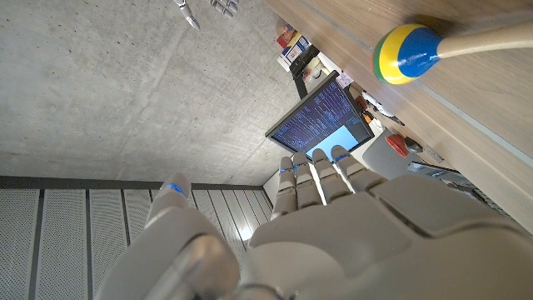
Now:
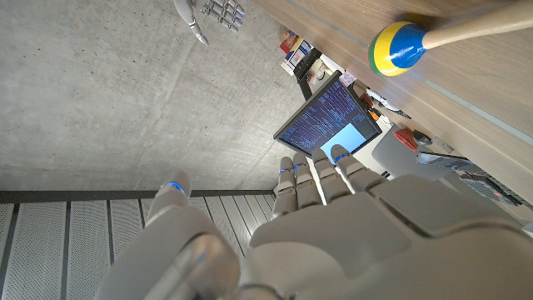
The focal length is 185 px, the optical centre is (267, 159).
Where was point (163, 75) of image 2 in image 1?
[151, 60]
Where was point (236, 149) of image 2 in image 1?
[227, 143]
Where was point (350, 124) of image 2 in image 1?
[343, 126]
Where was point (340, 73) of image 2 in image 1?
[337, 74]
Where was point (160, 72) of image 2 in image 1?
[147, 57]
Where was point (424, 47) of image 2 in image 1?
[438, 55]
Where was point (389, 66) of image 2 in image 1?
[395, 73]
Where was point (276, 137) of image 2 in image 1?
[268, 134]
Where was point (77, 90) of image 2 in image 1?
[53, 69]
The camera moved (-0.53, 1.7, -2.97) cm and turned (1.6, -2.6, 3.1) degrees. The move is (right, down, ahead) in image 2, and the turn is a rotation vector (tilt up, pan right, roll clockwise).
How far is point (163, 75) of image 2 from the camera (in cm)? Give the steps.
Same point in image 1: (151, 60)
Lens distortion: small, but non-square pixels can throw off triangulation
Depth by eye: about 109.3 cm
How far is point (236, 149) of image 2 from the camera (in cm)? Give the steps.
Same point in image 1: (227, 143)
Lens distortion: small
Without the rotation = (227, 143) rotated by (-1.6, 2.6, -3.1) degrees = (235, 150)
Shift in x = 235 - 236 = -1 px, too small to triangulate
Depth by eye: about 187.7 cm
